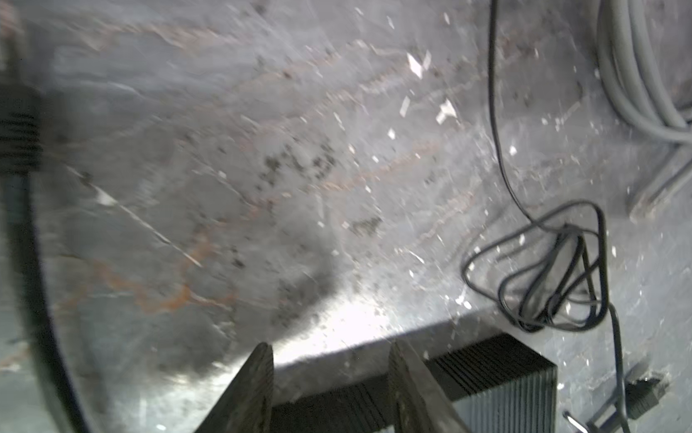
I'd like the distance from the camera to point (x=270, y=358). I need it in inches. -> about 3.7 inches
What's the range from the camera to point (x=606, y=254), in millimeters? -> about 188 millimeters
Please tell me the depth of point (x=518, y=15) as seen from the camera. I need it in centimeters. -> about 14.0 centimeters
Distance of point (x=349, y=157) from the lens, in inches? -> about 4.6 inches
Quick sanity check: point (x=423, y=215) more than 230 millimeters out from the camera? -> no
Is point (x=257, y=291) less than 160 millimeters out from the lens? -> yes
